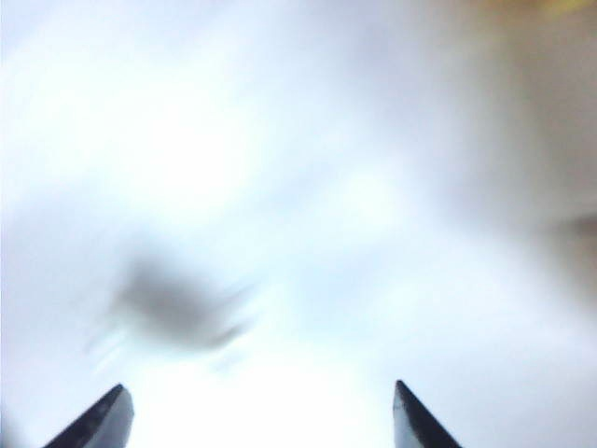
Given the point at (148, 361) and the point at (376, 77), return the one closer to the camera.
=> the point at (376, 77)
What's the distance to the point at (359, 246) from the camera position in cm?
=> ~15.3 centimeters
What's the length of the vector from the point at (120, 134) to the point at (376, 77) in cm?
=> ~9.9 centimeters
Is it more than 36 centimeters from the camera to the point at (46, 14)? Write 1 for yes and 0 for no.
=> 0
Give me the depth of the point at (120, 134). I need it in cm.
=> ~16.5 centimeters
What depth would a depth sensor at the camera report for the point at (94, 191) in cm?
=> ~16.9 centimeters
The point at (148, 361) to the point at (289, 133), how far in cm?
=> ~10.7 centimeters
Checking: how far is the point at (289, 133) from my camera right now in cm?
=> ~15.4 centimeters
